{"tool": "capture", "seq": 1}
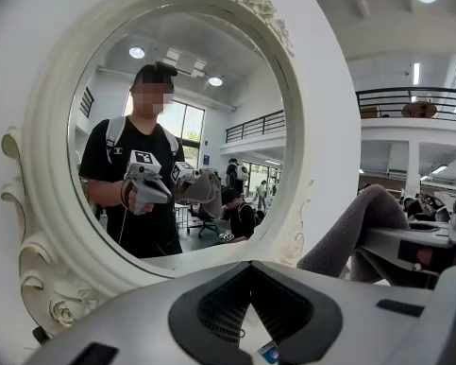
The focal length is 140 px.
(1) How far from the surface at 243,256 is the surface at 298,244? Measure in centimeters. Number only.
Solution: 20.0
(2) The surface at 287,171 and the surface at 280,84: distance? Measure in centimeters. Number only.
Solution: 25.1
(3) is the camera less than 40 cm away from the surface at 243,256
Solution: Yes.
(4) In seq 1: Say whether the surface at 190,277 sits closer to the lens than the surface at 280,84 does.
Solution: Yes.
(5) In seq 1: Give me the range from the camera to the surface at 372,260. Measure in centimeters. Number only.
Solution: 9.4
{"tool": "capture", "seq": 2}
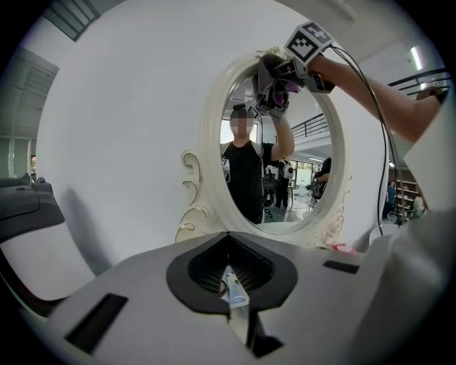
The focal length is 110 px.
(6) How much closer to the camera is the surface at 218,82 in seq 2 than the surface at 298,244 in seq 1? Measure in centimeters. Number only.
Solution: 17.8
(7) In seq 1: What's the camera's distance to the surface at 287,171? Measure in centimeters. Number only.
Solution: 37.0
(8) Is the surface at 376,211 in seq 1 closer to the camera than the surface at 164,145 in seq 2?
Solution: Yes.
